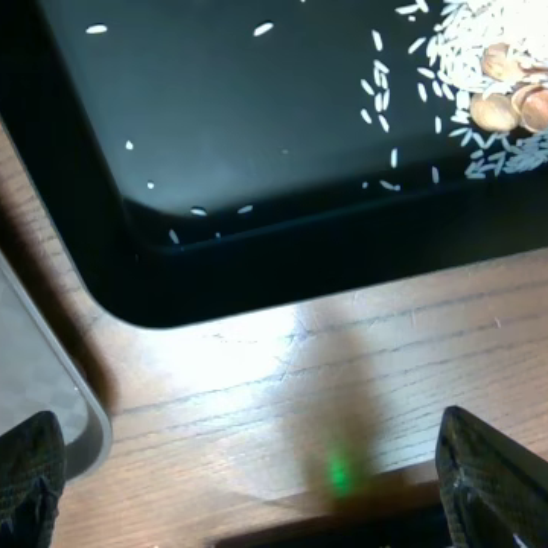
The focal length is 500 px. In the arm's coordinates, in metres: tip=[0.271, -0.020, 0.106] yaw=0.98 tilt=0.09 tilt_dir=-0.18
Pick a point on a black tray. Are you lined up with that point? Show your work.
Black tray: at (233, 105)
Going straight down, the gripper lands at: (232, 214)
Error right in the picture ~ 0.000 m
Error up in the picture ~ 0.042 m
Picture right, in the arm's axes = (cos(yaw), sin(yaw)) = (cos(0.98), sin(0.98)) = (0.557, 0.830)
Picture up, in the arm's axes = (-sin(yaw), cos(yaw)) = (-0.830, 0.557)
Move = error right * picture right + error up * picture up = 0.000 * (0.557, 0.830) + 0.042 * (-0.830, 0.557) = (-0.035, 0.023) m
Goal = tip + move = (0.271, -0.020) + (-0.035, 0.023) = (0.236, 0.003) m
Length of the move = sqrt((-0.035)**2 + 0.023**2) = 0.042 m
Lined up (within 0.02 m)? 0.042 >= 0.02, so no
